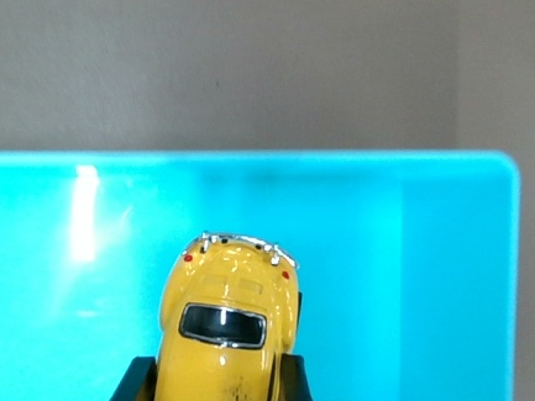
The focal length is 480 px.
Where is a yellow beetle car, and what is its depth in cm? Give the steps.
Location: (230, 312)
Opposite edges: (159, 359), (276, 375)
Apparent span = sqrt((276 - 159)**2 + (375 - 359)**2) = 118 px
True span ~ 3.6 cm
Distance from the camera = focal length * true span / apparent span = 480 * 3.6 / 118 = 14.6 cm
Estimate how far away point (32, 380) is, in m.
0.295
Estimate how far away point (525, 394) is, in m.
0.349
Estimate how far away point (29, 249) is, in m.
0.289
